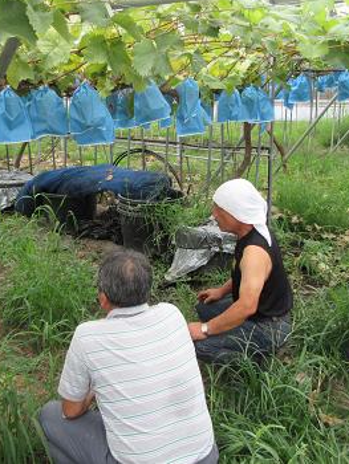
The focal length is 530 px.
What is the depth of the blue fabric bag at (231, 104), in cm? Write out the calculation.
Edges: (234, 90), (234, 121)
Actual size ≈ 23.4 cm
Size in pixels = 121 - 90 = 31 px
Distance = focal length * actual size / size in pixels = 530 * 23.4 / 31 = 400.1 cm
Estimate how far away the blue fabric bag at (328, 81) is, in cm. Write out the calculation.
Edges: (316, 81), (337, 81)
Actual size ≈ 28.5 cm
Size in pixels = 337 - 316 = 21 px
Distance = focal length * actual size / size in pixels = 530 * 28.5 / 21 = 719.3 cm
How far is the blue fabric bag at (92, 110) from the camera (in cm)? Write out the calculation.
Edges: (86, 82), (86, 145)
Actual size ≈ 33.9 cm
Size in pixels = 145 - 82 = 63 px
Distance = focal length * actual size / size in pixels = 530 * 33.9 / 63 = 285.2 cm
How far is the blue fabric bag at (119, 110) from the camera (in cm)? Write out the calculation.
Edges: (121, 89), (121, 128)
Actual size ≈ 25.3 cm
Size in pixels = 128 - 89 = 39 px
Distance = focal length * actual size / size in pixels = 530 * 25.3 / 39 = 343.8 cm
